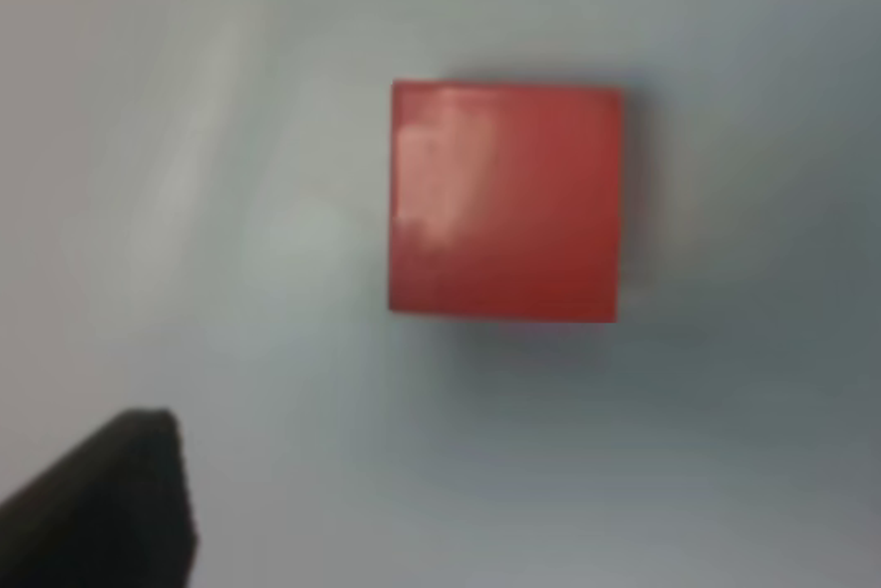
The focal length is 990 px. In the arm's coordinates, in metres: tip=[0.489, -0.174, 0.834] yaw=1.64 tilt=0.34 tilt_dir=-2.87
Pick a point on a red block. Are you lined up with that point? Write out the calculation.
Red block: at (505, 202)
Spot straight below the gripper: (547, 316)
Error right in the image: about -0.006 m
Error up in the image: about 0.026 m
Image right, in the arm's axes = (cos(yaw), sin(yaw)) = (cos(1.64), sin(1.64)) = (-0.069, 0.998)
Image up, in the arm's axes = (-sin(yaw), cos(yaw)) = (-0.998, -0.069)
Move = error right * image right + error up * image up = -0.006 * (-0.069, 0.998) + 0.026 * (-0.998, -0.069) = (-0.026, -0.008) m
Goal = tip + move = (0.489, -0.174) + (-0.026, -0.008) = (0.463, -0.182) m
Length of the move = sqrt((-0.026)^2 + (-0.008)^2) = 0.027 m
Lined up (within 0.02 m)? 0.027 >= 0.02, so no
